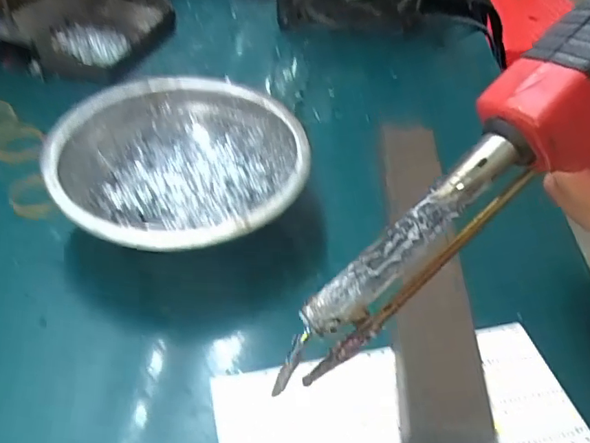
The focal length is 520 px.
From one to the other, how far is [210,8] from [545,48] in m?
0.381

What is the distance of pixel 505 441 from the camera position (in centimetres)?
20.1

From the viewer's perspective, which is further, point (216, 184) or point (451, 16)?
point (451, 16)

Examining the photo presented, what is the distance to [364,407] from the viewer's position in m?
0.209

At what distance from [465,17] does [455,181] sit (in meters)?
0.368

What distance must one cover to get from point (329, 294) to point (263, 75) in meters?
0.291

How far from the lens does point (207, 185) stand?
279mm

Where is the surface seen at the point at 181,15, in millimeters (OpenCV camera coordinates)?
(-98, -178, 449)

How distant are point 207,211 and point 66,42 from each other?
0.722ft

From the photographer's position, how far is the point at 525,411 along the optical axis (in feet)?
0.695

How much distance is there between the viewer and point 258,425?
204 mm

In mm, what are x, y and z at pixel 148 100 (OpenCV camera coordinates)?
(-86, -71, 304)

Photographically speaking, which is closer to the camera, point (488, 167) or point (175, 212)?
point (488, 167)

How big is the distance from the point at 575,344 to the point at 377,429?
0.369 ft

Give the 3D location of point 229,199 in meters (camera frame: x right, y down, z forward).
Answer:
(-0.035, -0.012, 0.279)

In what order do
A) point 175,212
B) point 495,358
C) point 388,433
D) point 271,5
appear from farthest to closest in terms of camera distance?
1. point 271,5
2. point 175,212
3. point 495,358
4. point 388,433

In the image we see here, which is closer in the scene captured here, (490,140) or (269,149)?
(490,140)

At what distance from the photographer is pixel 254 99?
300 mm

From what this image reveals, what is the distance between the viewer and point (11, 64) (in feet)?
1.220

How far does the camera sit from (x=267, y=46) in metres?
0.411

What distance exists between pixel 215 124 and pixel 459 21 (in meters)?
0.271

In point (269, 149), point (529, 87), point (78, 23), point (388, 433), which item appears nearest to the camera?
point (529, 87)

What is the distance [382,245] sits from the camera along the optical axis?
0.161 meters
